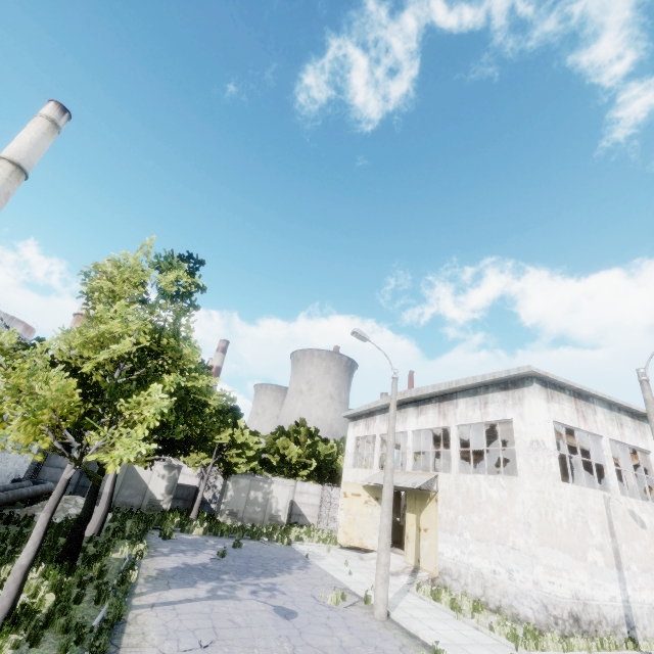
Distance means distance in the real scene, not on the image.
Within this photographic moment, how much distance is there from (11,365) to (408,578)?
19143mm

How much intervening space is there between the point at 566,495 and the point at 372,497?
41.4 feet

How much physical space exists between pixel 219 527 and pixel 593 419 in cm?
2270

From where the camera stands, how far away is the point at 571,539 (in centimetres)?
1312

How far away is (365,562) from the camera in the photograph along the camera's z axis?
19.6 m

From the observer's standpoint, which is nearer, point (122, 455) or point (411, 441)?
point (122, 455)

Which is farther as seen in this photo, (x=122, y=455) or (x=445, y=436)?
(x=445, y=436)

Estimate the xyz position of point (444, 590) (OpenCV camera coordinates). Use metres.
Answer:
(5.52, 12.42, 15.43)

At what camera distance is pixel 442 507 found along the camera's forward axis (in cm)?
1802

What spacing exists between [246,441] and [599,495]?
71.3 feet

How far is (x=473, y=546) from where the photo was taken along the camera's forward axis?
51.4ft

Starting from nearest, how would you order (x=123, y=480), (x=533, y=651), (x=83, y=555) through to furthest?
(x=533, y=651), (x=83, y=555), (x=123, y=480)

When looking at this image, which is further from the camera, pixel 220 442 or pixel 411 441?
pixel 220 442

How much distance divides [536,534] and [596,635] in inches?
134

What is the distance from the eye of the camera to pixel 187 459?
2433 centimetres

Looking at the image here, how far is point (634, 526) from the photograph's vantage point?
14914mm

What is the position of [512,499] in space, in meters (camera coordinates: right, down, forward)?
(8.32, 7.72, 14.66)

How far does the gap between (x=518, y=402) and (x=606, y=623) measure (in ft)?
27.8

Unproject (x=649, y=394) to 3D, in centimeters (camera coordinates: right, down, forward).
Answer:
(1071, 226, 1087)

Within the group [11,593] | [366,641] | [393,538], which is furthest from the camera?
[393,538]

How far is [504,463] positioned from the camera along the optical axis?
108 ft

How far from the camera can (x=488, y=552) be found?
14891mm

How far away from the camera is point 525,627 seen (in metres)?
11.5
